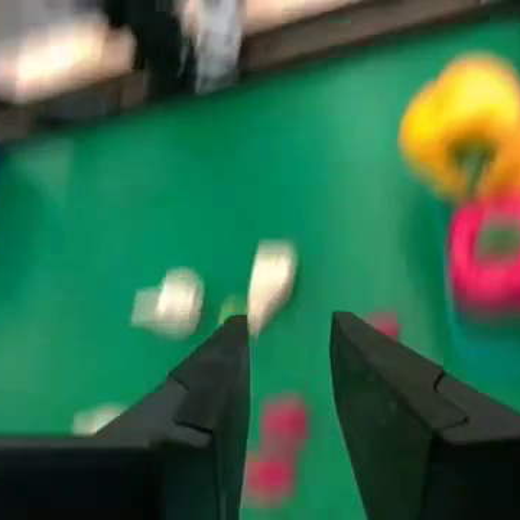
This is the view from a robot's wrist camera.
Q1. Which way must the glossy yellow toy bell pepper at (468, 113) move, left or right in the image, to line up with the gripper?
A1. left

Q2. If the red pepper at (506, 230) marks the destination, how far should the glossy yellow toy bell pepper at (468, 113) travel left/right, up/down and forward/back as the camera sees it? [millimeters]
A2. 31 millimetres to the right, 71 millimetres down, 13 millimetres forward

